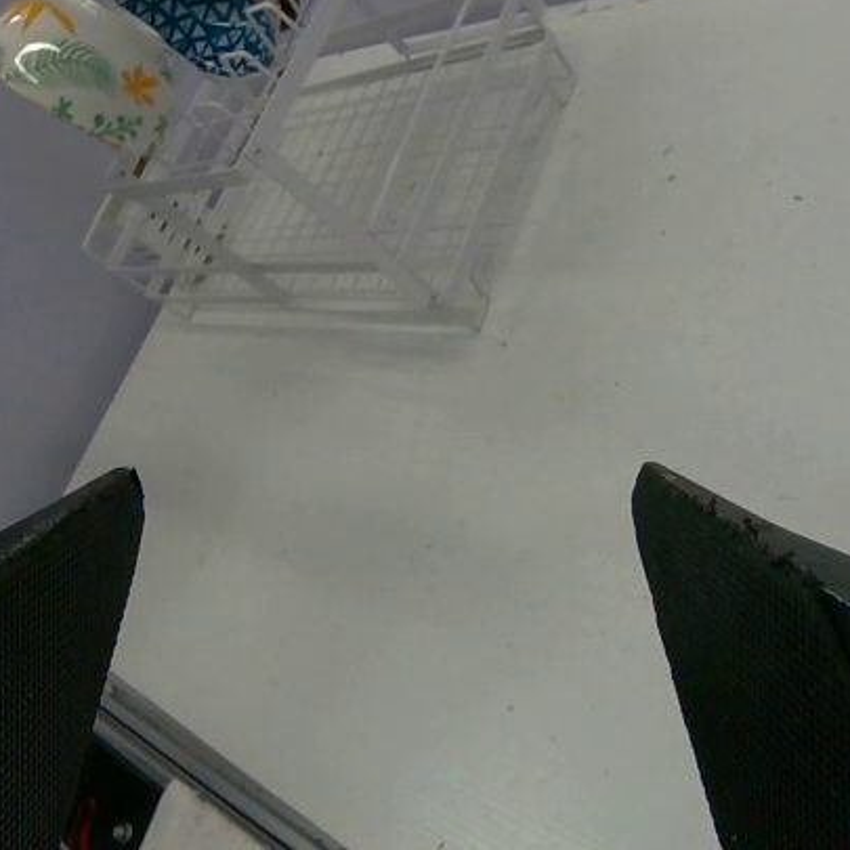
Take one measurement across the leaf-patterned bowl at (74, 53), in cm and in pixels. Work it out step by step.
Actual size ≈ 6.3 cm
Edge pixels: (57, 117), (114, 9)
Apparent size = √((114 - 57)² + (117 - 9)²) = 122 px
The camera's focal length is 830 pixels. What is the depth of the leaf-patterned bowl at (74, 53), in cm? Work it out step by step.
Distance = focal length · actual size / apparent size = 830 · 6.3 / 122 = 42.9 cm
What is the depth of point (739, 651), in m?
0.103
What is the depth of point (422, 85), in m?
0.832
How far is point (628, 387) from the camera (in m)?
0.528
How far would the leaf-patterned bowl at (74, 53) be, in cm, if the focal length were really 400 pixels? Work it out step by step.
Distance = focal length · actual size / apparent size = 400 · 6.3 / 122 = 20.7 cm
